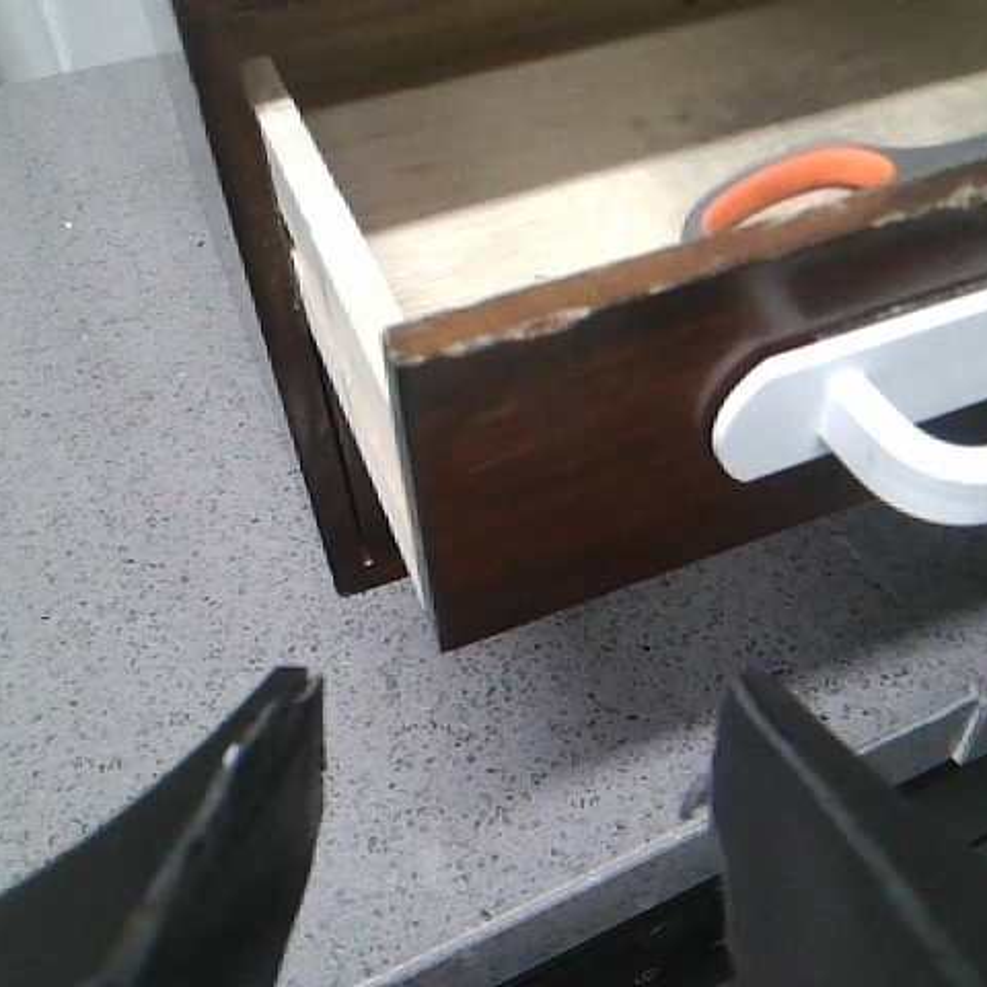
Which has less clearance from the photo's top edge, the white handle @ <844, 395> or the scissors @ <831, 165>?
the scissors
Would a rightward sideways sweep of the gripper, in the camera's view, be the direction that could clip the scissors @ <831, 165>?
yes
